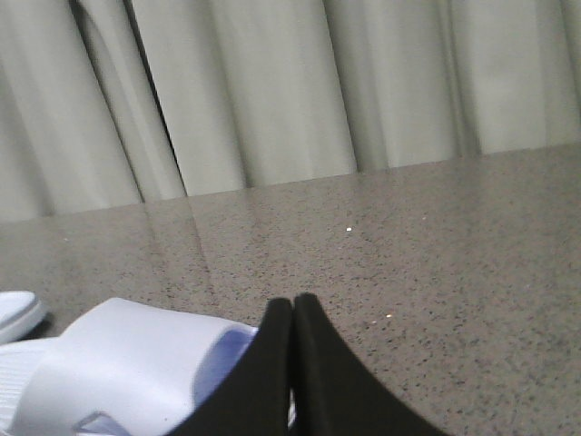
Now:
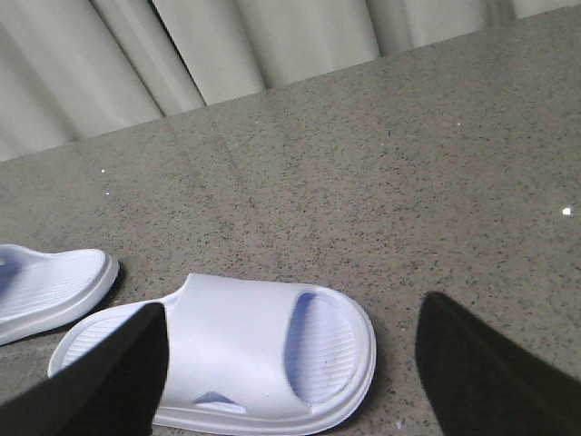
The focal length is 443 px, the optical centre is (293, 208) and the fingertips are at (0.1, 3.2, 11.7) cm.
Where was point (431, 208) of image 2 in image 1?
[390, 278]
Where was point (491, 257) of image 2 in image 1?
[448, 321]
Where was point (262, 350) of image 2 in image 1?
[170, 372]
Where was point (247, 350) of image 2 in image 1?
[153, 368]
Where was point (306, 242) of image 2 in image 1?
[255, 302]
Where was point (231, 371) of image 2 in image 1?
[128, 389]
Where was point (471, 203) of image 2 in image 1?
[430, 276]
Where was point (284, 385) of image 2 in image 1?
[188, 408]
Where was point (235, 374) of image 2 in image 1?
[132, 392]
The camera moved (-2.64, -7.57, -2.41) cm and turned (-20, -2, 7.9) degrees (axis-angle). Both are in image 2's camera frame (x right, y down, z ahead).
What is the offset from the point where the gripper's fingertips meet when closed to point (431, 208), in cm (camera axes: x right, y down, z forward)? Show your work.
Same point in image 1: (390, 278)
Lens distortion: small
With the camera's turn undone = (390, 278) rotated by (20, 2, -7.9) degrees = (406, 107)
Shift in y = 107 − 208 = -101 px
Pixels from centre = 107 − 208 = -101 px
Depth = (focal length × move down − pixels from centre × move ahead) ÷ shift = (443 × (-7.57) − (-101) × (-2.41)) ÷ (-101) = (-3353.51 − 243.41) ÷ (-101) = -3596.92 ÷ (-101) = 35.6 cm
Right of the camera = (x − centre x) × depth ÷ focal length = (431 − 293) × 35.6 ÷ 443 = 11.1 cm
Down from the camera = (y − centre y) × depth ÷ focal length = (208 − 208) × 35.6 ÷ 443 = 0.0 cm
Offset = (right, down, depth) − fingertips = (11.1, 0.0, 35.6) − (0.1, 3.2, 11.7) = (11.0, -3.2, 23.9) cm
If I closed now, would that point be between the fingertips? no
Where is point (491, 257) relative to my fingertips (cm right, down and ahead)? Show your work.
Same point in image 1: (448, 321)
Lens distortion: small
With the camera's turn undone = (448, 321) rotated by (20, 2, -7.9) degrees = (466, 141)
Shift in y = 141 − 257 = -116 px
Pixels from centre = 141 − 208 = -67 px
Depth = (focal length × move down − pixels from centre × move ahead) ÷ shift = (443 × (-7.57) − (-67) × (-2.41)) ÷ (-116) = (-3353.51 − 161.47) ÷ (-116) = -3514.98 ÷ (-116) = 30.3 cm
Right of the camera ≈ 13.4 cm
Down from the camera ≈ 3.3 cm
Offset = (right, down, depth) − fingertips = (13.4, 3.3, 30.3) − (0.1, 3.2, 11.7) = (13.3, 0.1, 18.6) cm
If I closed now, would that point be between the fingertips? no
